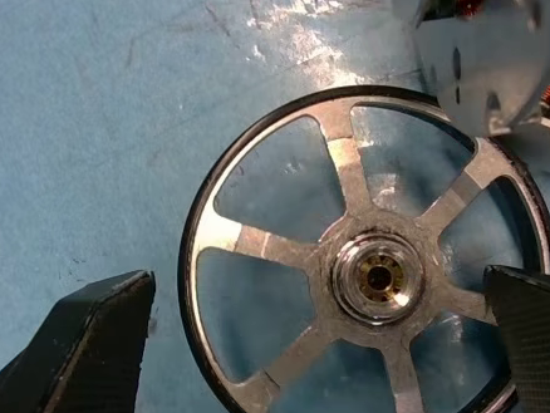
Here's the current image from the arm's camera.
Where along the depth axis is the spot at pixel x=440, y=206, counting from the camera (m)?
~0.11 meters
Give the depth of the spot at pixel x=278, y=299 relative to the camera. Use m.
~0.13 meters
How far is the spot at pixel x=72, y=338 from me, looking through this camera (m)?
~0.07 meters
